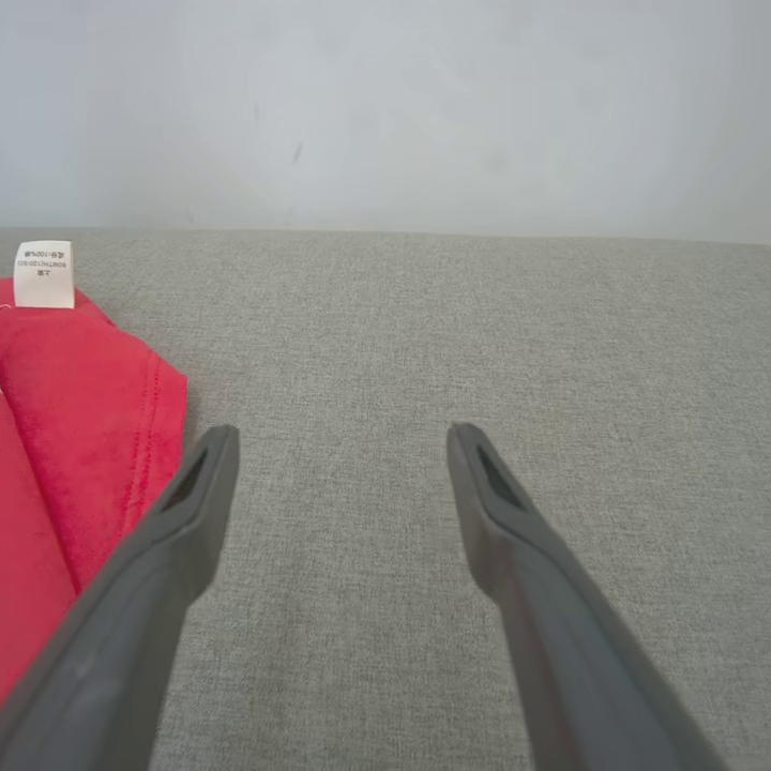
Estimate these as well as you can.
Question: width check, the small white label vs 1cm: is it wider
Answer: Yes.

